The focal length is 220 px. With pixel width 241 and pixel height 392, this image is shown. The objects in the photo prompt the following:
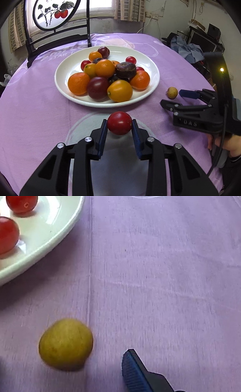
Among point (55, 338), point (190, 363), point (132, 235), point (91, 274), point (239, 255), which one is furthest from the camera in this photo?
point (239, 255)

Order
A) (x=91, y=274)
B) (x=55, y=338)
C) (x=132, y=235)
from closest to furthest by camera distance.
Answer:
(x=55, y=338), (x=91, y=274), (x=132, y=235)

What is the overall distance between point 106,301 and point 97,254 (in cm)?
4.4

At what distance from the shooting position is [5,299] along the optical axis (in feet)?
0.43

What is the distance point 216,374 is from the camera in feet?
0.43

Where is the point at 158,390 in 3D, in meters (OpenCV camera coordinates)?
(0.018, 0.040, 0.086)

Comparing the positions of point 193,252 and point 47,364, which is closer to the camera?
point 47,364

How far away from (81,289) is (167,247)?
0.295 feet

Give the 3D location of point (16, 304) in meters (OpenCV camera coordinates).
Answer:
(-0.067, 0.007, 0.131)

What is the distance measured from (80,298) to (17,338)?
4.9cm

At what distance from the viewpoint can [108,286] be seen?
6.06 inches

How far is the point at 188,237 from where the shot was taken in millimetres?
206

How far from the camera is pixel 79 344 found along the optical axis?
105mm

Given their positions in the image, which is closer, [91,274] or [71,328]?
[71,328]

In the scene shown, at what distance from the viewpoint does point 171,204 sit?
238 millimetres

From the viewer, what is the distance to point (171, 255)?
7.27 inches

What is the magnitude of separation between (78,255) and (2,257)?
5.7 cm

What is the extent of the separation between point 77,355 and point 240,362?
118mm

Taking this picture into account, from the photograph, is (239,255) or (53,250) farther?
(239,255)

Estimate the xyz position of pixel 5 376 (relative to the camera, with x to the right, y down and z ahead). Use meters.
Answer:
(-0.061, 0.046, 0.103)

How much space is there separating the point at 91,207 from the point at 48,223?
5.2 cm

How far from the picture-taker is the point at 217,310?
161 millimetres

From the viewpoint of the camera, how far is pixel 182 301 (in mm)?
158
